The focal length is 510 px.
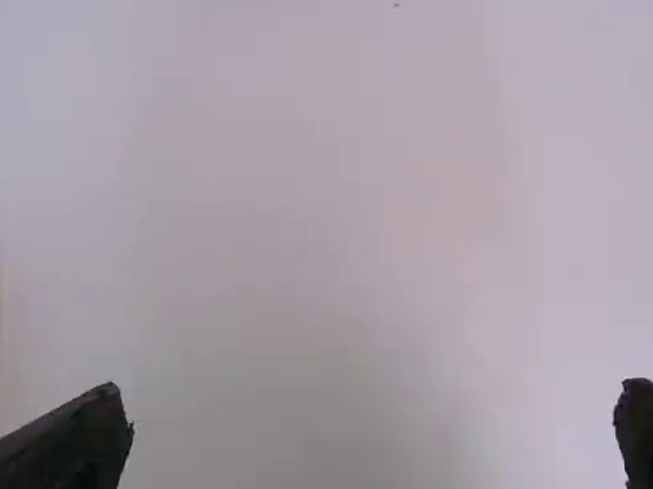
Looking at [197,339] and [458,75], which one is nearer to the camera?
[197,339]

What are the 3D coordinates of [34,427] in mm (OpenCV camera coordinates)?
(-43, 27, 79)

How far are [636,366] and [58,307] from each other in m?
0.200

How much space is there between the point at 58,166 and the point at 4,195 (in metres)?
0.022

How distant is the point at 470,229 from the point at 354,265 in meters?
0.045

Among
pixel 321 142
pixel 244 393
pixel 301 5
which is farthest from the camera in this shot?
pixel 301 5

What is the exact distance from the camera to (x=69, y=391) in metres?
0.175

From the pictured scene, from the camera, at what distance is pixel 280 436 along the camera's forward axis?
16.7cm

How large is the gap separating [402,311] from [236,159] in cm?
8.5

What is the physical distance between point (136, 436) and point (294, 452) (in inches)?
2.01

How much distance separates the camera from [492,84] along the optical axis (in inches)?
7.89

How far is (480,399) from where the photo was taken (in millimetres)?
166

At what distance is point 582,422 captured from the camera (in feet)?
0.530

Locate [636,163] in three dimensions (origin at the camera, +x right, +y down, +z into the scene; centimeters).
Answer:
(12.2, -3.2, 18.7)

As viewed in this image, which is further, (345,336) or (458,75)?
(458,75)

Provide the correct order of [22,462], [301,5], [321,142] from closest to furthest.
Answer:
[22,462] < [321,142] < [301,5]

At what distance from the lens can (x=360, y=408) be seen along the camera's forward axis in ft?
0.550

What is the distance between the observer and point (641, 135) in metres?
0.190

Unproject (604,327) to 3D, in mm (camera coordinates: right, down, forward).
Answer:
(97, 29, 170)

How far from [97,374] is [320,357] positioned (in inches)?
2.92

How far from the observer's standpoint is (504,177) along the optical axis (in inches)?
7.40

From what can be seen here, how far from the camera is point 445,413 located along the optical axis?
6.52 inches

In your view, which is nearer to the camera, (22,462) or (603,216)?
(22,462)
